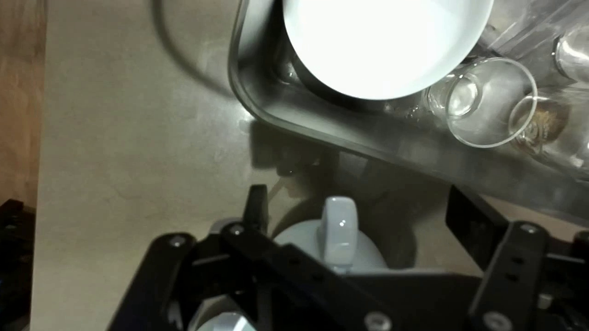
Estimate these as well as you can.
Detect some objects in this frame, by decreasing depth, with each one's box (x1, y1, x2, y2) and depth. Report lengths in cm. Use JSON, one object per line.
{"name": "clear drinking glass", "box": [510, 87, 589, 181], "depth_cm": 34.1}
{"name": "clear drinking glass", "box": [422, 58, 537, 148], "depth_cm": 33.8}
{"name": "gray metal tray", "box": [229, 0, 589, 221], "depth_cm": 30.4}
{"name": "white bowl", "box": [283, 0, 493, 100], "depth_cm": 28.0}

